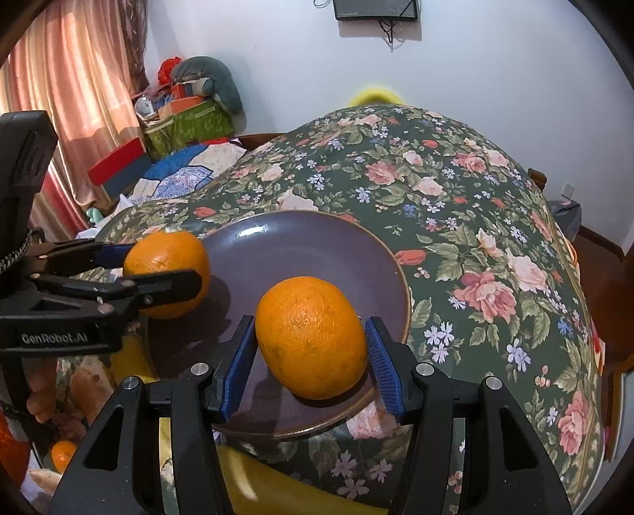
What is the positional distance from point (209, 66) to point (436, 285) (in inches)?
65.62

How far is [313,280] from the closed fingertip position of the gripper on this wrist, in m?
0.032

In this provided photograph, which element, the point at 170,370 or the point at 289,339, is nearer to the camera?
the point at 289,339

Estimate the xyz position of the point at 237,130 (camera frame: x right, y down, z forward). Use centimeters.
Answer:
(-51.6, -95.6, 152.9)

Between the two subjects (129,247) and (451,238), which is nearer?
(129,247)

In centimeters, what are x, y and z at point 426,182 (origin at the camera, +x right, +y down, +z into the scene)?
(15.5, -10.7, 28.9)

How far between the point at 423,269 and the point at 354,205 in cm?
12.1

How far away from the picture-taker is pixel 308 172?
0.335 meters

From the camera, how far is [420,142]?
34.9 cm

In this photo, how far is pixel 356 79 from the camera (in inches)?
39.58

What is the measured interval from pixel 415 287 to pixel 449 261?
0.047m

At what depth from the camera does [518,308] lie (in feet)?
0.472

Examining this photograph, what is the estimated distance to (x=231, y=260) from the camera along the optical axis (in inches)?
8.24

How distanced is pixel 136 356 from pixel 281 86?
153.3 cm

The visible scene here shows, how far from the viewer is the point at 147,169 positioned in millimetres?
871

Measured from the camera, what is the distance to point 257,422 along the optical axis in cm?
11.4

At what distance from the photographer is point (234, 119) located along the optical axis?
1463 millimetres

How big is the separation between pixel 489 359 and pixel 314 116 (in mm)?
1478

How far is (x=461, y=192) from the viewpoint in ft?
0.869

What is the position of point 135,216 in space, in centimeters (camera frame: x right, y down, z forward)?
(-28.5, -7.6, 32.2)

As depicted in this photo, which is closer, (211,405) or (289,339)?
(211,405)

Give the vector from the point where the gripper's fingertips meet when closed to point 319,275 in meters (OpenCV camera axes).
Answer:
(0.006, -0.027, 0.060)

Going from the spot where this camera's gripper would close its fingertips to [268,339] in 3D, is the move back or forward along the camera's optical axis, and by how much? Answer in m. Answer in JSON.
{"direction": "back", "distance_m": 0.031}

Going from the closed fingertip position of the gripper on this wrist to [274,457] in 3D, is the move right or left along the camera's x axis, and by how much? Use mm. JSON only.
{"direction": "left", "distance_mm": 21}

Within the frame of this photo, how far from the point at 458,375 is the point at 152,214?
38.1 cm

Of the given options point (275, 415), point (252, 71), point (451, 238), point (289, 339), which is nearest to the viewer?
point (289, 339)

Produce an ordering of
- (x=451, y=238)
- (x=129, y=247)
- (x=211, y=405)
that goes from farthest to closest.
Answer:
(x=451, y=238)
(x=129, y=247)
(x=211, y=405)
